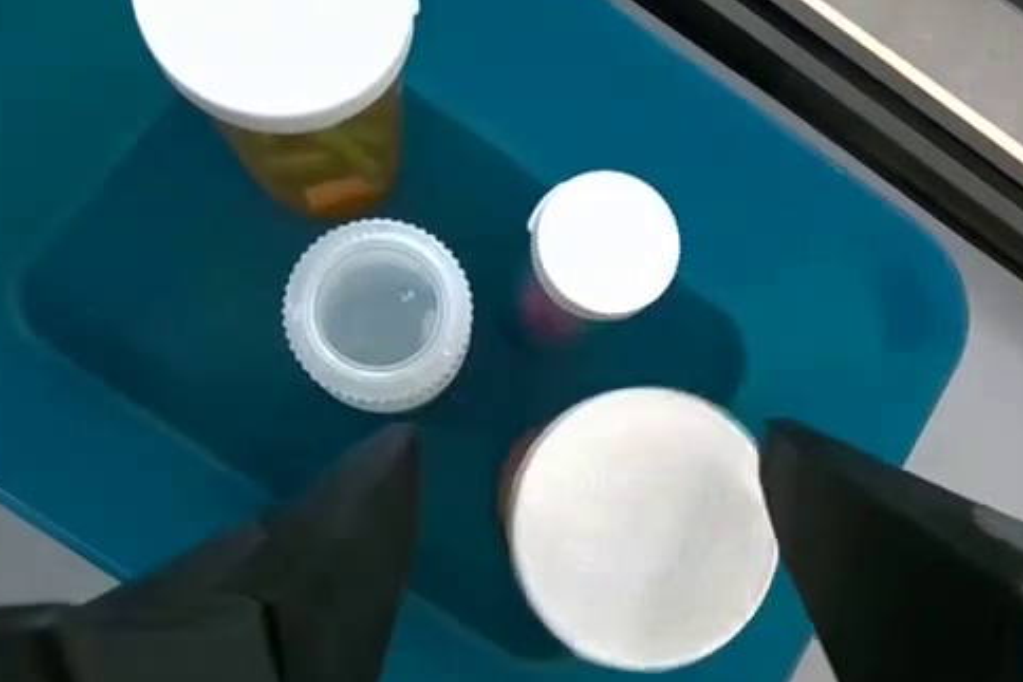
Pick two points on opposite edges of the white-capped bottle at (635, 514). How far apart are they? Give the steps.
Actual span ≈ 4.6 cm
Edge pixels: (610, 394), (669, 668)
Span in the image = √((669 − 610)² + (668 − 394)²) = 280 px
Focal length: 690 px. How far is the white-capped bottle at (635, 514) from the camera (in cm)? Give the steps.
Distance from the camera = focal length × actual span ÷ span in the image = 690 × 4.6 ÷ 280 = 11.3 cm
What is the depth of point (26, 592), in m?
0.156
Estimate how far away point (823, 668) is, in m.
0.180
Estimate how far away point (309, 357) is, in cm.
11.4
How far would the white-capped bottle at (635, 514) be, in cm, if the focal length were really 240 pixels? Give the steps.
Distance from the camera = focal length × actual span ÷ span in the image = 240 × 4.6 ÷ 280 = 3.9 cm
